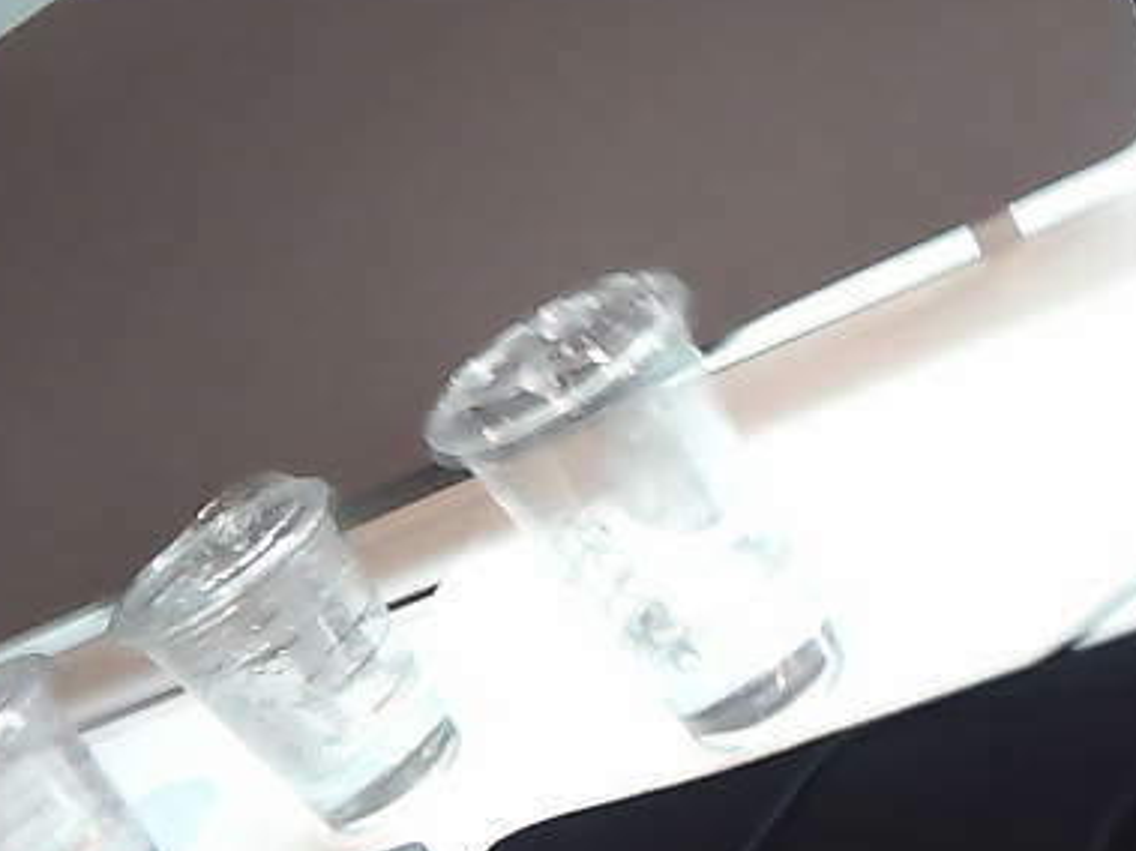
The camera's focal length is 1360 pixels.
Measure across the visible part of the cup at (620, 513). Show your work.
Physical size ≈ 15.7 cm
Edge pixels: (533, 315), (719, 738)
Apparent size = √((719 - 533)² + (738 - 315)²) = 462 px
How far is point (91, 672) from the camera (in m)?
0.89
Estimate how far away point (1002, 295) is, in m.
0.65
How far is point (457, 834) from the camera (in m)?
0.51
